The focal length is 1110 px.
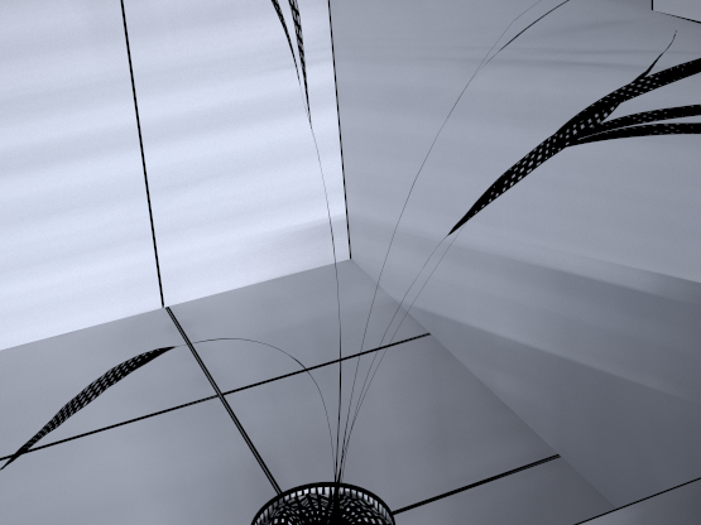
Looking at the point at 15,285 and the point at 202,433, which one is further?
the point at 15,285

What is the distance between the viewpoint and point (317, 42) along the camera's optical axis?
3.21m

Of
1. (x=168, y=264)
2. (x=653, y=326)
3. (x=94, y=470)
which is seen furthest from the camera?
(x=168, y=264)

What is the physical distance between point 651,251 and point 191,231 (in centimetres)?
158

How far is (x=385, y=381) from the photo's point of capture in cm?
291

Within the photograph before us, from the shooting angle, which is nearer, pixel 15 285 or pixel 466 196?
pixel 466 196

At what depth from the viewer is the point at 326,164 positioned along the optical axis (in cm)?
338

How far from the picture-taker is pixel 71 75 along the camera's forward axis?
9.67 ft

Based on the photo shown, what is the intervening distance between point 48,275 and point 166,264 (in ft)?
1.11

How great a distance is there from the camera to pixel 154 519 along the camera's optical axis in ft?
8.18

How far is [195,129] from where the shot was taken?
316 cm

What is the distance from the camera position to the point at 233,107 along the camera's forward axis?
10.4 feet

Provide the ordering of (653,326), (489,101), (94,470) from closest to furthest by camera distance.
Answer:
(653,326)
(489,101)
(94,470)

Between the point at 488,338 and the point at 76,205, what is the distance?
119 cm

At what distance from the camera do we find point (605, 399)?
2.35m

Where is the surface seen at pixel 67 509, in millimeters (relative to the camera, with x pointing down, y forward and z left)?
(530, 2541, 619)

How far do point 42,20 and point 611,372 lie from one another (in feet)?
5.48

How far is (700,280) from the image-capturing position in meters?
1.96

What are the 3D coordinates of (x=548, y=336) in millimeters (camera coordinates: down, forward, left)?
(152, 2496, -425)

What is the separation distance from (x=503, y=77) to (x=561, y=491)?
0.88 metres

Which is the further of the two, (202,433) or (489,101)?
(202,433)

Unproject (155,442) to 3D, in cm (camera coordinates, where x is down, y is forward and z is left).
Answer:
(42, 274, 46)

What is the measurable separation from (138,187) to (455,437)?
1.13 metres
